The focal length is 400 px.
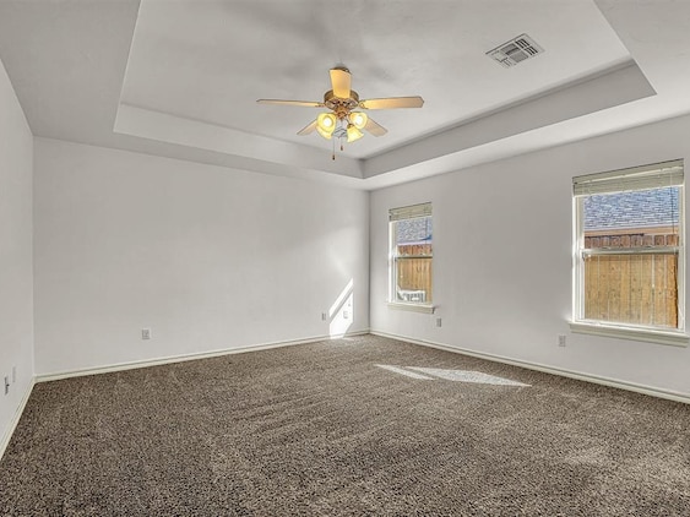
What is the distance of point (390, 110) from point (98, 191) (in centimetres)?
317

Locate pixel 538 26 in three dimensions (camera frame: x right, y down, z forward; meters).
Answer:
(1.24, -1.49, 2.53)

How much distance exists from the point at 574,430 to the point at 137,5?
3.63 metres

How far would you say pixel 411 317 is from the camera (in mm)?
5897

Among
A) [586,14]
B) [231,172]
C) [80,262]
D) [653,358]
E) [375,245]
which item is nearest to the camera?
[586,14]

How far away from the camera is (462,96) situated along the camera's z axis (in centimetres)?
363

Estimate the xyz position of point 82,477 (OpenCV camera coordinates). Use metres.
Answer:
(-1.39, 1.17, 2.22)

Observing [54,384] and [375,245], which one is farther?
[375,245]

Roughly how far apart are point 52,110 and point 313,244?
3357mm

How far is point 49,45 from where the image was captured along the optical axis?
243 cm

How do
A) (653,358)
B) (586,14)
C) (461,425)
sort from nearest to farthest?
(586,14)
(461,425)
(653,358)

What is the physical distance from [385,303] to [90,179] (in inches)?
163

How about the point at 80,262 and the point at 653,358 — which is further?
the point at 80,262

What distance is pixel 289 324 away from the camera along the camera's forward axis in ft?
18.8

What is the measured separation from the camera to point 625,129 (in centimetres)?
361

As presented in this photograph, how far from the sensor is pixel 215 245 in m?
5.13

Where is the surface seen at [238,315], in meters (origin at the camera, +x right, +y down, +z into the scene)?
(-1.37, 0.74, 5.30)

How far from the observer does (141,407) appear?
3.28m

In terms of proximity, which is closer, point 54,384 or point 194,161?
point 54,384

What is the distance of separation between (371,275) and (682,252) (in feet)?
13.5

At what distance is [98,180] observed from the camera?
4396 millimetres

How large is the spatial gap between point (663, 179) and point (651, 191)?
0.46ft

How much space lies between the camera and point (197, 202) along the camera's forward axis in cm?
501
